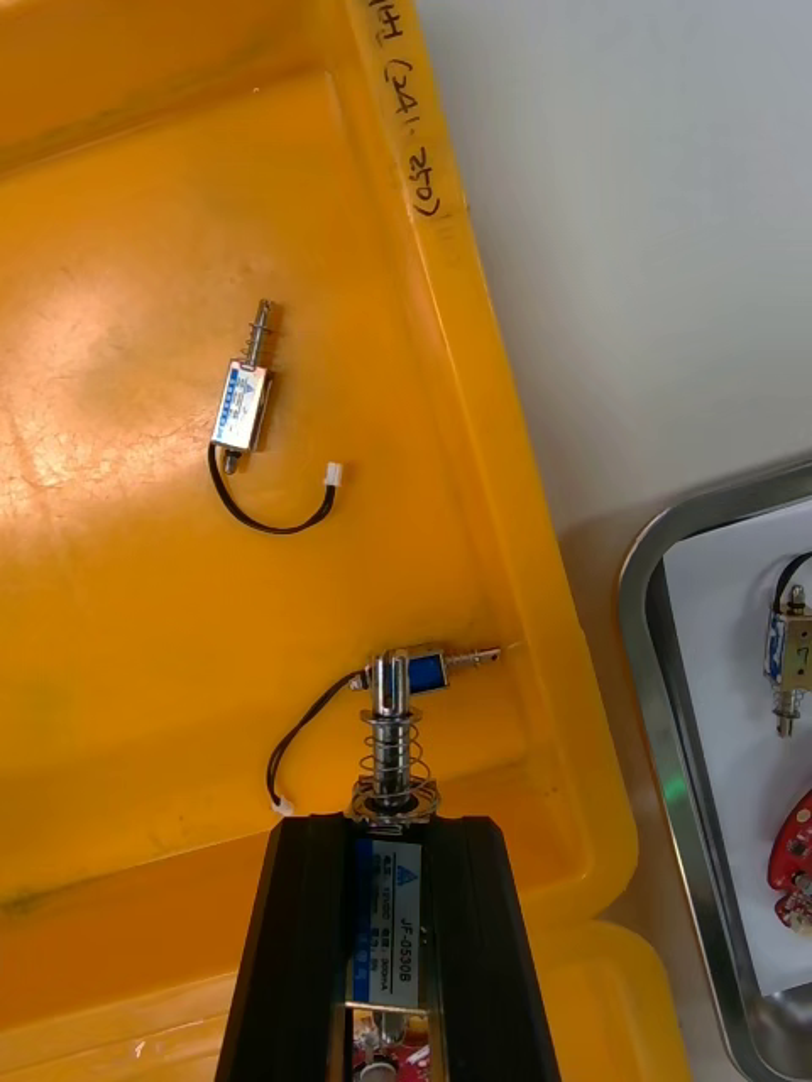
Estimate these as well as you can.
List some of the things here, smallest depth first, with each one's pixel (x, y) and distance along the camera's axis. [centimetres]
1. yellow plastic bin: [166, 166]; 23.0 cm
2. white paper sheet: [721, 582]; 25.5 cm
3. metal tray: [767, 1038]; 27.3 cm

